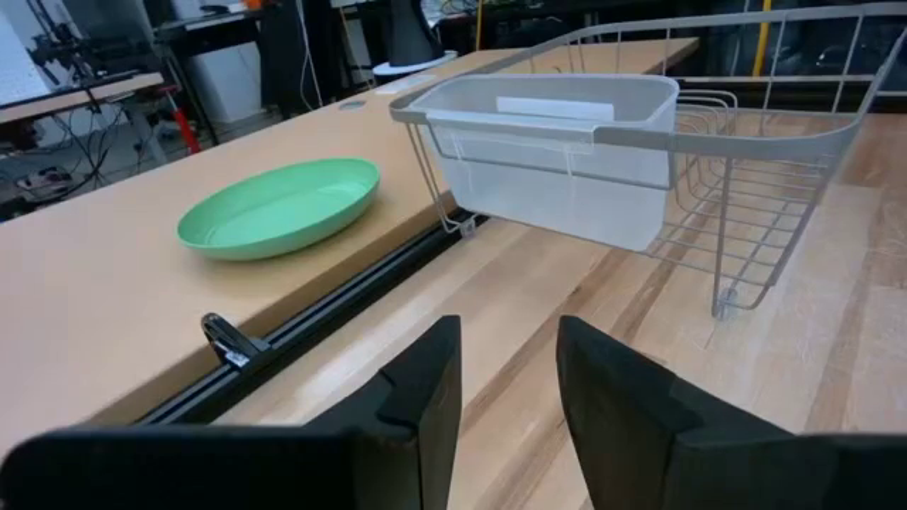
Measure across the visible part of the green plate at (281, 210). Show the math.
True size ≈ 25.2 cm
Edge pixels: (182, 243), (379, 178)
Size in the image = sqrt((379 - 182)^2 + (243 - 178)^2) = 207 px
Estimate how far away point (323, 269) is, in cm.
47.6
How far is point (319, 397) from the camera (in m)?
0.332
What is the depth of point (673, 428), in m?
0.058
